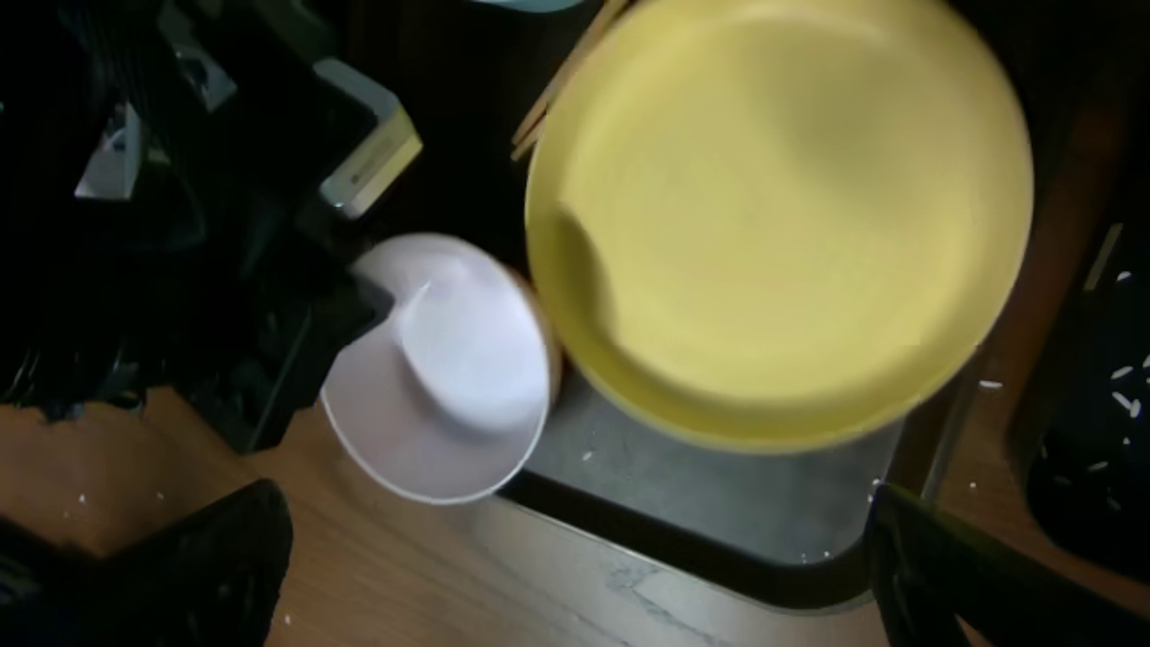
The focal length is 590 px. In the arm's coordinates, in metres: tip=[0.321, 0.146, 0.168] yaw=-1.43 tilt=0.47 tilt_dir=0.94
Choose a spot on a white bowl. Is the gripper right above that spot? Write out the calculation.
White bowl: pixel (441, 367)
Going straight down, the gripper lands at: (706, 362)
Offset right in the picture ≈ -0.137 m
Offset up in the picture ≈ -0.012 m
Picture right, in the arm's axes = (cos(yaw), sin(yaw)) = (cos(-1.43), sin(-1.43)) = (0.140, -0.990)
Picture up, in the arm's axes = (-sin(yaw), cos(yaw)) = (0.990, 0.140)
Move = offset right · picture right + offset up · picture up = -0.137 · (0.140, -0.990) + (-0.012) · (0.990, 0.140) = (-0.031, 0.134) m
Target = tip + move = (0.321, 0.146) + (-0.031, 0.134) = (0.290, 0.280) m
Distance to move = √((-0.031)² + 0.134²) = 0.138 m
Lined up (within 0.02 m)? 0.138 ≥ 0.02, so no
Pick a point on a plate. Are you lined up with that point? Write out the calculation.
Plate: pixel (782, 207)
Going straight down, the gripper lands at: (706, 362)
Offset right in the picture ≈ 0.029 m
Offset up in the picture ≈ 0.067 m
Picture right, in the arm's axes = (cos(yaw), sin(yaw)) = (cos(-1.43), sin(-1.43)) = (0.140, -0.990)
Picture up, in the arm's axes = (-sin(yaw), cos(yaw)) = (0.990, 0.140)
Move = offset right · picture right + offset up · picture up = 0.029 · (0.140, -0.990) + 0.067 · (0.990, 0.140) = (0.070, -0.019) m
Target = tip + move = (0.321, 0.146) + (0.070, -0.019) = (0.391, 0.127) m
Distance to move = √(0.070² + (-0.019)²) = 0.073 m
Lined up (within 0.02 m)? 0.073 ≥ 0.02, so no
